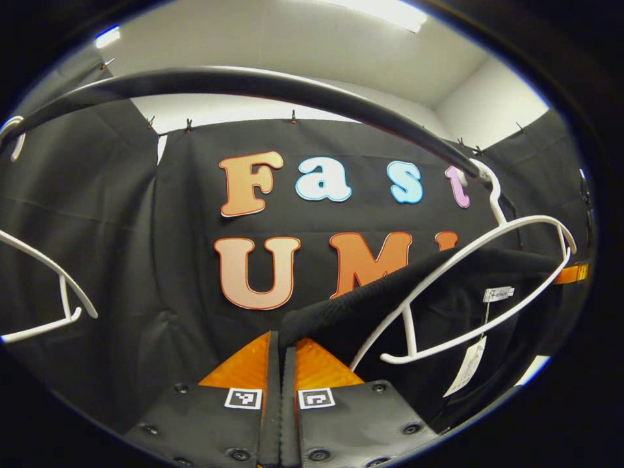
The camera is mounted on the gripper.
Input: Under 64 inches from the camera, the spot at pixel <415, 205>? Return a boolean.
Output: true
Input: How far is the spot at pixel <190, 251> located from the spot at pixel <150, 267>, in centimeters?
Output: ~17.6 centimeters
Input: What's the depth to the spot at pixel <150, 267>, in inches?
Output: Estimated at 22.8 inches.
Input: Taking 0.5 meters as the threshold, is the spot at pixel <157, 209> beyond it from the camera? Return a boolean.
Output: true
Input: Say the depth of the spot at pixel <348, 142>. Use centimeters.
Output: Approximately 90.4 centimeters.
